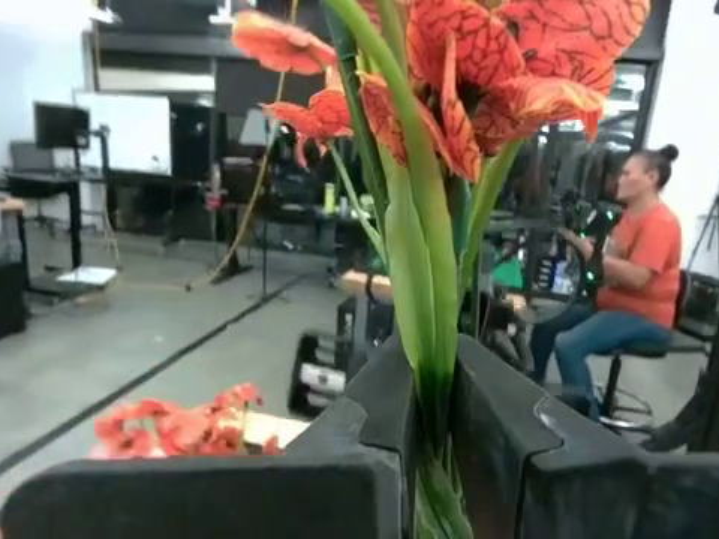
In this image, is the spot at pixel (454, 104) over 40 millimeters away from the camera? Yes
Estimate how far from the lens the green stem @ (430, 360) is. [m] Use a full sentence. The camera is separated from the green stem @ (430, 360) by 0.094 meters.
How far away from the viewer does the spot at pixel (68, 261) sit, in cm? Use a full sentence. The spot at pixel (68, 261) is at a depth of 431.7 centimeters.
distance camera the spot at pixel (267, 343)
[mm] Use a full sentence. The depth of the spot at pixel (267, 343) is 3297 millimeters.
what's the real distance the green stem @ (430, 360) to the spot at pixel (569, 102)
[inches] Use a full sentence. From the green stem @ (430, 360) to the spot at pixel (569, 102) it is 2.2 inches.
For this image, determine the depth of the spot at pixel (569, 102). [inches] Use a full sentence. The spot at pixel (569, 102) lies at roughly 3.6 inches from the camera.
